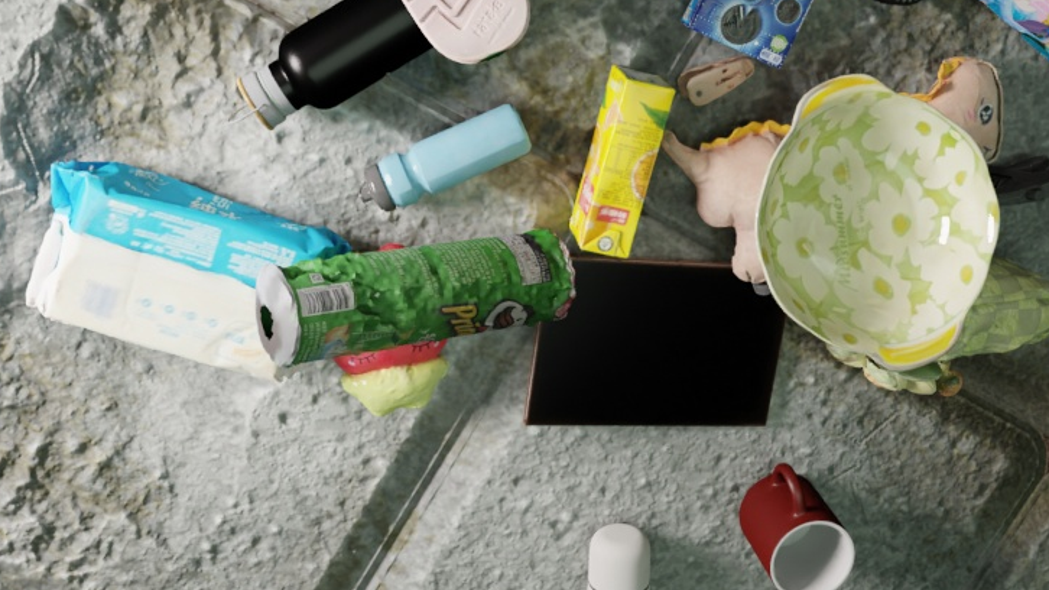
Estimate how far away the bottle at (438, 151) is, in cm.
97.6
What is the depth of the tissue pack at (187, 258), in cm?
94.2
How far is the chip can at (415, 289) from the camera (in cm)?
94.2
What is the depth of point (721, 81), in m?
0.996
